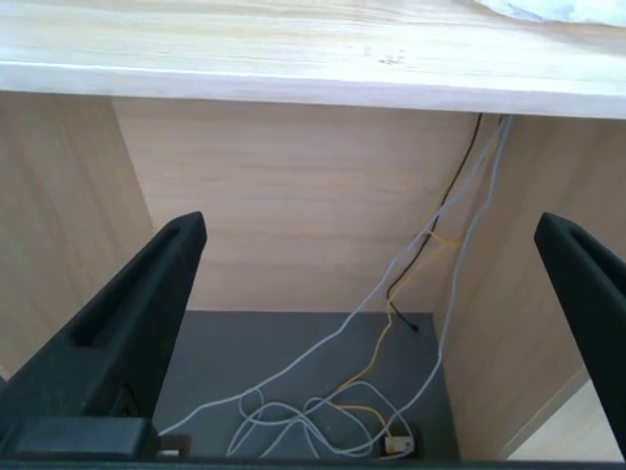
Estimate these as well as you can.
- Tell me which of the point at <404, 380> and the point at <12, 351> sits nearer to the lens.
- the point at <12, 351>
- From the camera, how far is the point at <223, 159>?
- 86.4 cm
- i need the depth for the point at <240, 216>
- 97.3 cm
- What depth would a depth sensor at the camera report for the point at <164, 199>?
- 94.2 cm
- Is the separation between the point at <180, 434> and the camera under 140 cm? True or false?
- true
